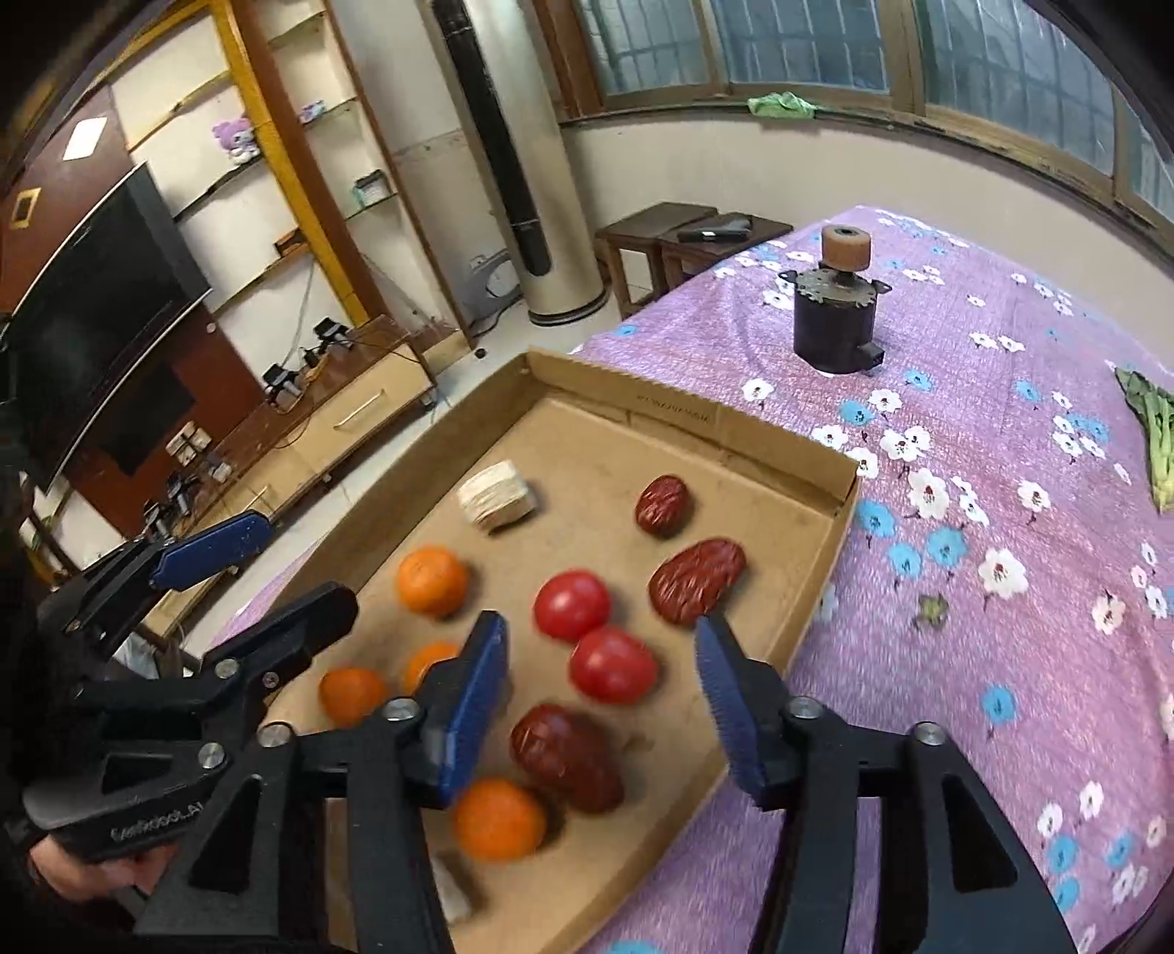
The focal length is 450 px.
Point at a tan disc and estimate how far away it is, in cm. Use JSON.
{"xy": [845, 243], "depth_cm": 20.8}
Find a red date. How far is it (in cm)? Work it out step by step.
Pixel: (690, 584)
Edge pixels: (655, 611), (740, 545)
Apparent size = sqrt((740 - 655)**2 + (611 - 545)**2) = 108 px
Real size ~ 4.4 cm
Depth = focal length * real size / apparent size = 450 * 4.4 / 108 = 18.3 cm
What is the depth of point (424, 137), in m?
1.30
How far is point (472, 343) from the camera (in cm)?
190.8
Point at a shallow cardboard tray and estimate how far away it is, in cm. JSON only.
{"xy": [588, 435], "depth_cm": 25.9}
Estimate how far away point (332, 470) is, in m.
1.60
